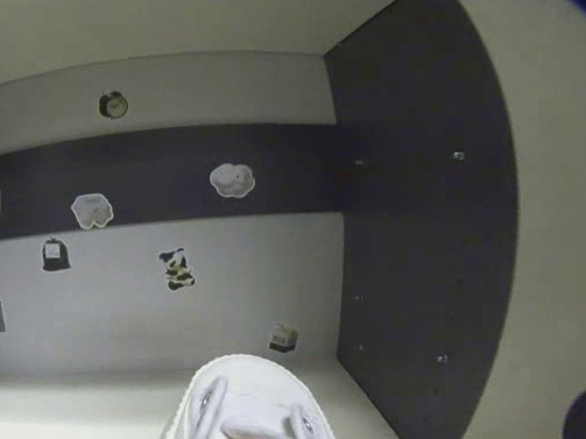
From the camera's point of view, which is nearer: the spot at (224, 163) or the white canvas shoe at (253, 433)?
Comparing the spot at (224, 163) and the white canvas shoe at (253, 433), the smaller distance from the camera belongs to the white canvas shoe at (253, 433).
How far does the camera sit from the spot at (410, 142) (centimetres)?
The spot at (410, 142) sits 29.5 centimetres from the camera.
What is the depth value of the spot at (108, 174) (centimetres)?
From where the picture was taken, the spot at (108, 174) is about 38.5 centimetres away.
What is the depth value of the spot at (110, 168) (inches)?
Along the camera's viewing axis, the spot at (110, 168) is 15.2 inches out.
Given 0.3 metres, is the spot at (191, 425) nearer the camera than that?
Yes.
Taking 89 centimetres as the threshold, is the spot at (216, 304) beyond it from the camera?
No.
